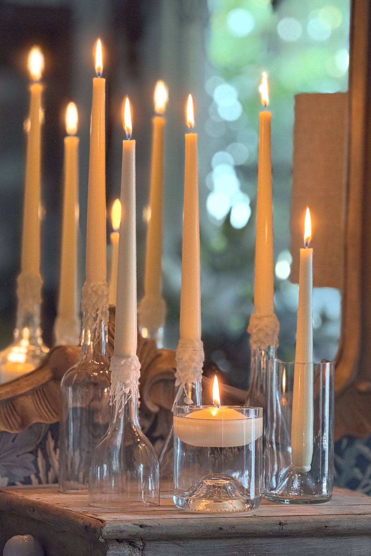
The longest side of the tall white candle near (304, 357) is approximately 0.3 meters.
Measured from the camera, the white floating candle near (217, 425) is 1.2 meters away.
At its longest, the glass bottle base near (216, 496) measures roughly 0.1 meters.
